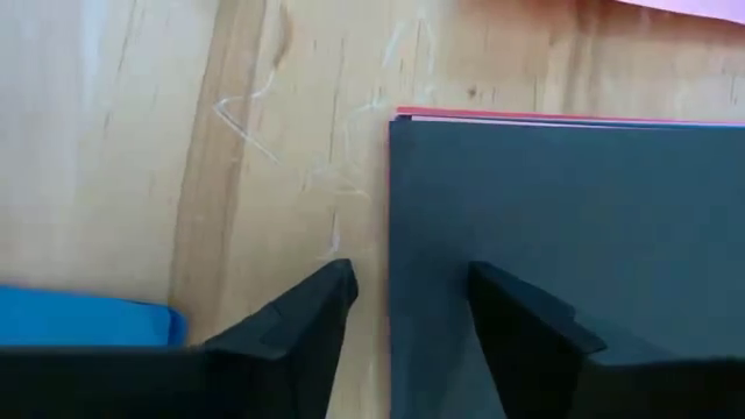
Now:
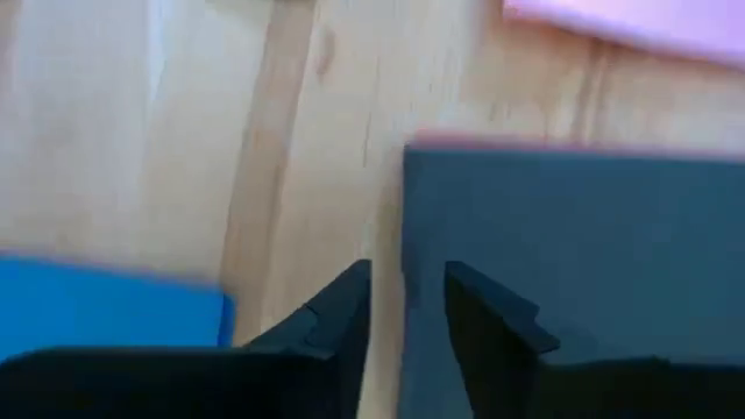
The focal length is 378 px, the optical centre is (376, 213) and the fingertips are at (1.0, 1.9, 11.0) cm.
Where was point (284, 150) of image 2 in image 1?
[239, 143]
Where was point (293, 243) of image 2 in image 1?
[253, 252]
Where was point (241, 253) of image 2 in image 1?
[192, 267]
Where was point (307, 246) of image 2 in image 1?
[269, 254]
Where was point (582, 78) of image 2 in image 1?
[570, 48]
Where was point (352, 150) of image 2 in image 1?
[317, 139]
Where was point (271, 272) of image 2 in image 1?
[229, 286]
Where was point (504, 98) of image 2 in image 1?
[485, 74]
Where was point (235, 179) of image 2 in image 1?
[183, 180]
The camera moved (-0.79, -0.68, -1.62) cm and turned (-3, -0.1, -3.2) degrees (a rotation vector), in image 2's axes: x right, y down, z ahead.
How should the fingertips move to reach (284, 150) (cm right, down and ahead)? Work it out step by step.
In image 1: (239, 143)
Lens distortion: small
Without the rotation = (239, 143) rotated by (3, 0.1, 3.2) degrees = (243, 115)
Shift in x = 243 - 284 = -41 px
Pixels from centre = 243 - 376 = -133 px
Depth = (focal length · move right - pixels from centre · move ahead) / shift = (378 · (-0.79) - (-133) · (-1.62)) / (-41) = (-298.62 - 215.46) / (-41) = -514.08 / (-41) = 12.5 cm
Right of the camera = (x - centre x) · depth / focal length = (284 - 376) · 12.5 / 378 = -3.0 cm
Down from the camera = (y - centre y) · depth / focal length = (150 - 213) · 12.5 / 378 = -2.1 cm
Offset = (right, down, depth) - fingertips = (-3.0, -2.1, 12.5) - (1.0, 1.9, 11.0) = (-4.0, -4.0, 1.5) cm
Between the fingers? no
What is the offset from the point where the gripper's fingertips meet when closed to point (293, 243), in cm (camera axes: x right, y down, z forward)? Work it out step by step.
In image 1: (253, 252)
Lens distortion: small
Without the rotation = (253, 252) rotated by (3, 0.1, 3.2) degrees = (253, 225)
Shift in x = 253 - 293 = -40 px
Pixels from centre = 253 - 376 = -123 px
Depth = (focal length · move right - pixels from centre · move ahead) / shift = (378 · (-0.79) - (-123) · (-1.62)) / (-40) = (-298.62 - 199.26) / (-40) = -497.88 / (-40) = 12.4 cm
Right of the camera = (x - centre x) · depth / focal length = (293 - 376) · 12.4 / 378 = -2.7 cm
Down from the camera = (y - centre y) · depth / focal length = (243 - 213) · 12.4 / 378 = 1.0 cm
Offset = (right, down, depth) - fingertips = (-2.7, 1.0, 12.4) - (1.0, 1.9, 11.0) = (-3.7, -0.9, 1.4) cm
Between the fingers? no
